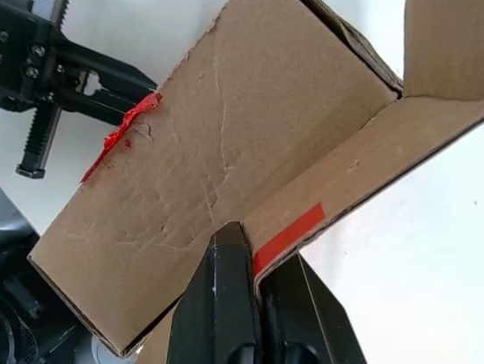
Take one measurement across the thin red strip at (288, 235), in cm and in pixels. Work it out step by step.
True span: about 1.7 cm
Edges: (254, 265), (322, 208)
Apparent span = sqrt((322 - 254)^2 + (265 - 208)^2) = 89 px
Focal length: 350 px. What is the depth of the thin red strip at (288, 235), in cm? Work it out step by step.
Depth = focal length * true span / apparent span = 350 * 1.7 / 89 = 6.7 cm
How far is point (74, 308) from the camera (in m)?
0.127
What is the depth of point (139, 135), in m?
0.116
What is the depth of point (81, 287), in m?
0.126
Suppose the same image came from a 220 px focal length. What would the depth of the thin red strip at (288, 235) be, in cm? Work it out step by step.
Depth = focal length * true span / apparent span = 220 * 1.7 / 89 = 4.2 cm
